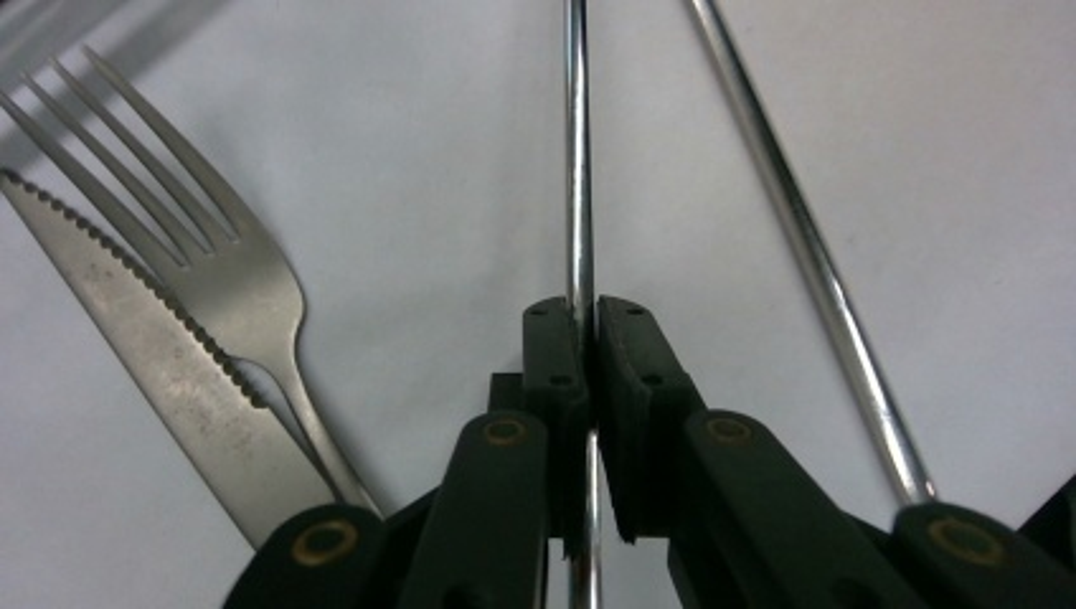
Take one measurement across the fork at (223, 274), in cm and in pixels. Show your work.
Real span ≈ 2.4 cm
Edge pixels: (185, 308), (270, 235)
Apparent span = √((270 - 185)² + (308 - 235)²) = 112 px
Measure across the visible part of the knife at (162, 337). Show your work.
Real span ≈ 1.7 cm
Edge pixels: (125, 365), (191, 317)
Apparent span = √((191 - 125)² + (365 - 317)²) = 82 px
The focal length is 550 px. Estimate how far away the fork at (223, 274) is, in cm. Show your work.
Distance = focal length · real span / apparent span = 550 · 2.4 / 112 = 11.8 cm
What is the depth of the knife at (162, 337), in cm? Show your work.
Distance = focal length · real span / apparent span = 550 · 1.7 / 82 = 11.4 cm
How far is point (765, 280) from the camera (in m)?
0.133
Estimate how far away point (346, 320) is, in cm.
12.2
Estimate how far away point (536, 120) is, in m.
0.125
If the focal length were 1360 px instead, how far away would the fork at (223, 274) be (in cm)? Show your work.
Distance = focal length · real span / apparent span = 1360 · 2.4 / 112 = 29.1 cm
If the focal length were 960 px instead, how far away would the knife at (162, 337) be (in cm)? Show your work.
Distance = focal length · real span / apparent span = 960 · 1.7 / 82 = 19.9 cm
